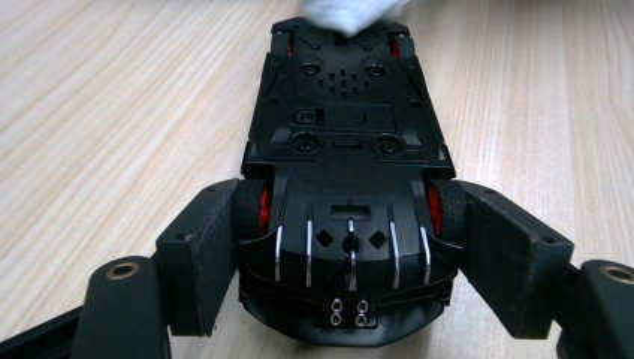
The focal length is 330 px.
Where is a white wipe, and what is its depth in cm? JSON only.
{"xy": [341, 15], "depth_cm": 13.7}
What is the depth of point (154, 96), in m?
0.172
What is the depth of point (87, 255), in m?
0.128
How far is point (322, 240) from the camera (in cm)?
7.8
